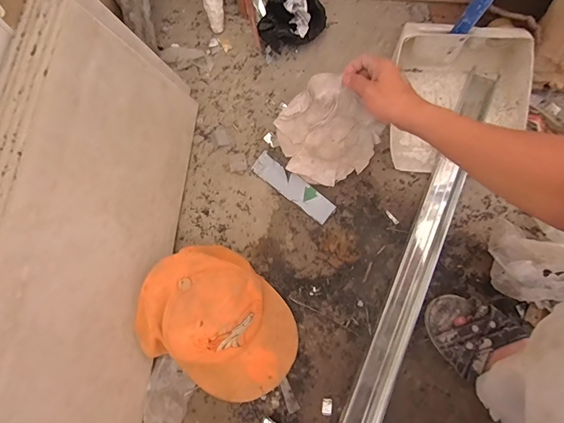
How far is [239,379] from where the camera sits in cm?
54.2

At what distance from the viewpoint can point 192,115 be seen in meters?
0.652

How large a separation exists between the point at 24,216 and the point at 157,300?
18.6cm

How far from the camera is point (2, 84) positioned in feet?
1.402

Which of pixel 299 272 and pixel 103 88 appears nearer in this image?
pixel 103 88

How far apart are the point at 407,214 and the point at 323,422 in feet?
1.145

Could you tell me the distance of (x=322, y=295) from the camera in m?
0.592

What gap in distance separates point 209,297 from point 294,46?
0.495 metres

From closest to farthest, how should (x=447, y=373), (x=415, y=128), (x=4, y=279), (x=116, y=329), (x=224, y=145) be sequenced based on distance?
(x=4, y=279)
(x=415, y=128)
(x=116, y=329)
(x=447, y=373)
(x=224, y=145)

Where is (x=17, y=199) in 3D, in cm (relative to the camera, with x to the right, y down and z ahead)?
(-28.6, -1.2, 39.5)

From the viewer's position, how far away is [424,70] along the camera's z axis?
0.679 meters

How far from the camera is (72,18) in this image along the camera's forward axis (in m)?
0.457

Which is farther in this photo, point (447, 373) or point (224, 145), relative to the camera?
point (224, 145)

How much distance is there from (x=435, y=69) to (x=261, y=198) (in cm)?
39.9

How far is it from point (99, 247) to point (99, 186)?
80mm

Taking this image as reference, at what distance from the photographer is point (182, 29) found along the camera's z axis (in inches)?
28.59

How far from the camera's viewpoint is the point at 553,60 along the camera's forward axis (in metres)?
0.594

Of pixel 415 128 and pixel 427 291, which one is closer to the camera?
pixel 415 128

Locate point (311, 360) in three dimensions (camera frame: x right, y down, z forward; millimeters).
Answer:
(45, 229, 561)

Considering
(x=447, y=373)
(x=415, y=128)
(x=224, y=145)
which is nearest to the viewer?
(x=415, y=128)

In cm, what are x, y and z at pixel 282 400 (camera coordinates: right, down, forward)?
(0.1, 28.3, 54.8)

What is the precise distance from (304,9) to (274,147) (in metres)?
0.244

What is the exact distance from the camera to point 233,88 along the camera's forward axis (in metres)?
0.690
